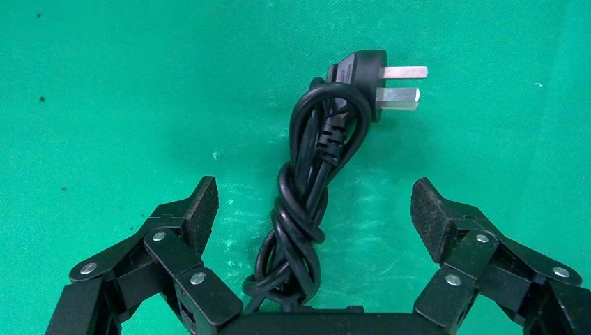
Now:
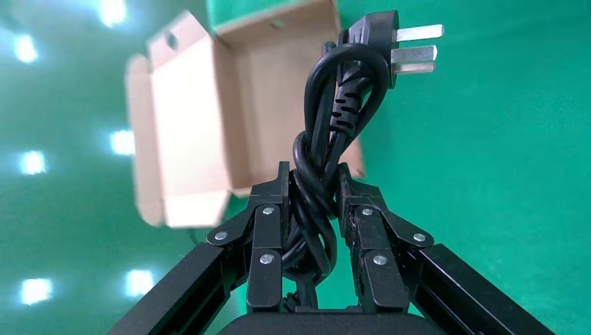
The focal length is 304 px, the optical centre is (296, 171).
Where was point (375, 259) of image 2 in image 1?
on the gripper
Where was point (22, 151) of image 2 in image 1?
out of view
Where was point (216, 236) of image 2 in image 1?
on the gripper
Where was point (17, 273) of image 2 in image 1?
out of view
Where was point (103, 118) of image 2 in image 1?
out of view
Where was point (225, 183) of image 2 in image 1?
out of view
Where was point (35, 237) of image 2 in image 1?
out of view
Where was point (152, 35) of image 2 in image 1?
out of view
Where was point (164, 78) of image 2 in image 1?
out of view
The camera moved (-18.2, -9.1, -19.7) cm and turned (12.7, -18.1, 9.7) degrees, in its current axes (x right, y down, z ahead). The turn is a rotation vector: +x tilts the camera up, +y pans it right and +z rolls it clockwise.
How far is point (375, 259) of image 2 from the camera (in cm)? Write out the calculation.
Same point in image 1: it moves with the camera, so can't triangulate
Depth by eye ≈ 9.4 cm
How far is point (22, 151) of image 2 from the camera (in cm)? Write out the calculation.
Same point in image 1: out of view, so can't triangulate
Depth by eye ≈ 62.9 cm
